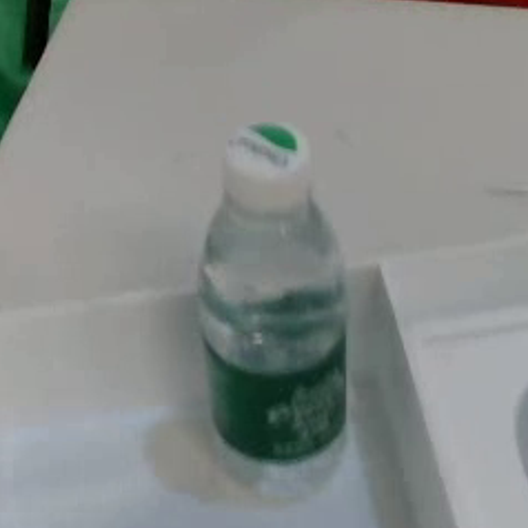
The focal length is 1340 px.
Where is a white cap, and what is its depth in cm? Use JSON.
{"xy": [269, 154], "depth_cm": 48.6}
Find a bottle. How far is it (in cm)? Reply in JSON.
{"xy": [273, 271], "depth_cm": 51.2}
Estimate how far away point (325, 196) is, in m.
0.748
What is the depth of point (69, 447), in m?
0.639
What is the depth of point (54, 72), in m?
0.838
